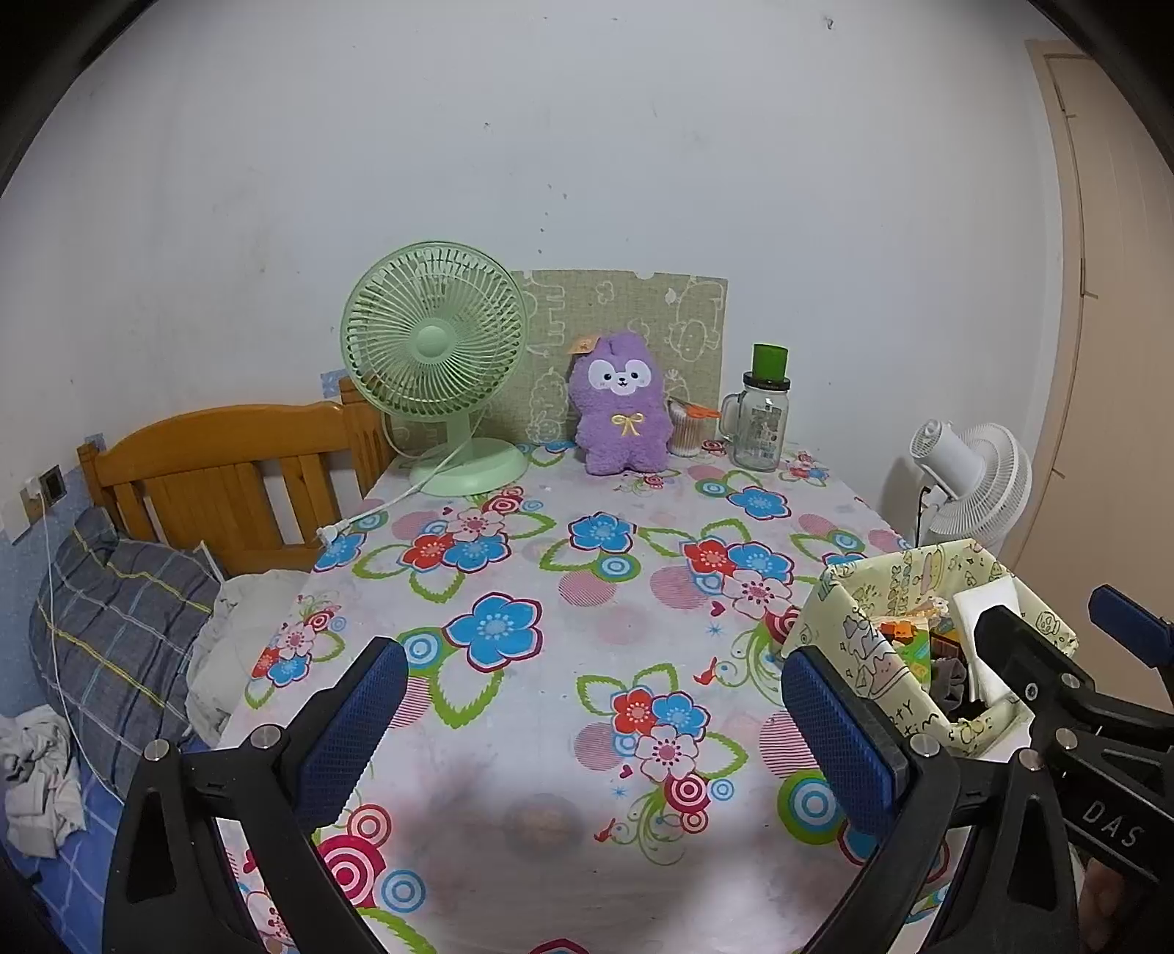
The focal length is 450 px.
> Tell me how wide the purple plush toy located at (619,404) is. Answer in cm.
approximately 13.3 cm
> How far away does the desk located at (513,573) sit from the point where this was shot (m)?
approximately 0.443 m
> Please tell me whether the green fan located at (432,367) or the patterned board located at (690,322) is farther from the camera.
the patterned board
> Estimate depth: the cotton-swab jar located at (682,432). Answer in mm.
approximately 690 mm
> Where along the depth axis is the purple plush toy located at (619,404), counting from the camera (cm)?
approximately 62.0 cm
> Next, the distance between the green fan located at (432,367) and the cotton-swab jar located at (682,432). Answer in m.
approximately 0.394 m
